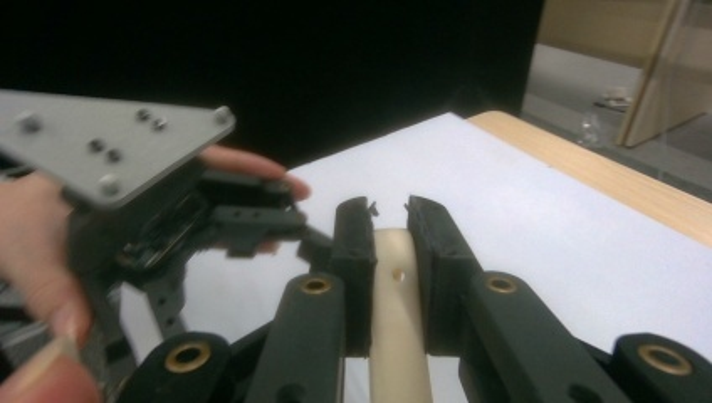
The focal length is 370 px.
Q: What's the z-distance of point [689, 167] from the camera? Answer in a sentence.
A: From where the picture was taken, point [689, 167] is about 143.6 centimetres away.
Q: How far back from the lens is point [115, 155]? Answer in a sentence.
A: In this image, the depth of point [115, 155] is roughly 13.7 centimetres.
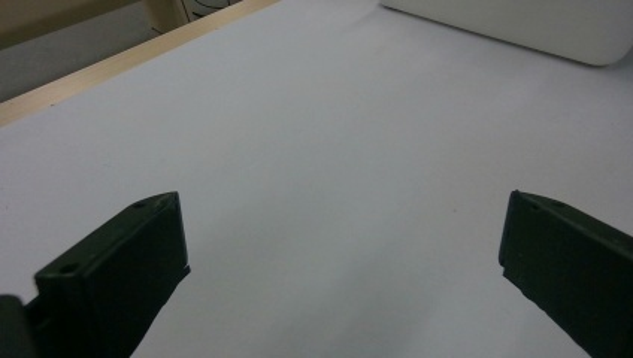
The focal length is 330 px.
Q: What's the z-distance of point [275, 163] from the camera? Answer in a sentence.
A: From where the picture was taken, point [275, 163] is about 24.9 centimetres away.
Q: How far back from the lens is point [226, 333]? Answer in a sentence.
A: In this image, the depth of point [226, 333] is roughly 16.9 centimetres.
